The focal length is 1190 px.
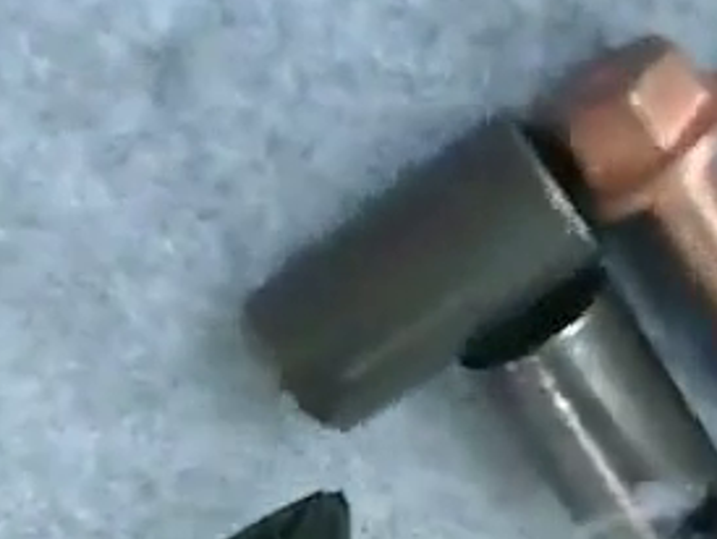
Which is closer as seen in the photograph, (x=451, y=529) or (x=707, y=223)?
(x=707, y=223)

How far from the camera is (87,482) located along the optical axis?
0.479 ft

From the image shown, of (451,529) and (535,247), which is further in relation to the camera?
(451,529)

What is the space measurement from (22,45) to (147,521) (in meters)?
0.06

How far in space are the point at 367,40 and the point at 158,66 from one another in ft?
0.07

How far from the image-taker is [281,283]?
132 mm

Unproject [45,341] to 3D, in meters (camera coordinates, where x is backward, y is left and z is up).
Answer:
(-0.140, 0.036, -0.008)

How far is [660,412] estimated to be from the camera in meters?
0.12

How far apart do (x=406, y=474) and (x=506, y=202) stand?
0.04 metres

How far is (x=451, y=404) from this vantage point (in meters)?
0.14

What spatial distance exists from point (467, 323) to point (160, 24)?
0.04 m

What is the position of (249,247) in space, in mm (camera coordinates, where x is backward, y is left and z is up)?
(-134, 12, 2)

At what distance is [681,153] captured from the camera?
112 mm

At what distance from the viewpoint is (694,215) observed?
11.5 cm

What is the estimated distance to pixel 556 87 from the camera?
125 mm

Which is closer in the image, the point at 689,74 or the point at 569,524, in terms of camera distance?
the point at 689,74

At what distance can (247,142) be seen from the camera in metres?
0.13

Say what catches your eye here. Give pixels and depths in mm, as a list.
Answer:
- grey sleeve (608, 433): 124 mm
- dark sleeve (419, 278): 123 mm
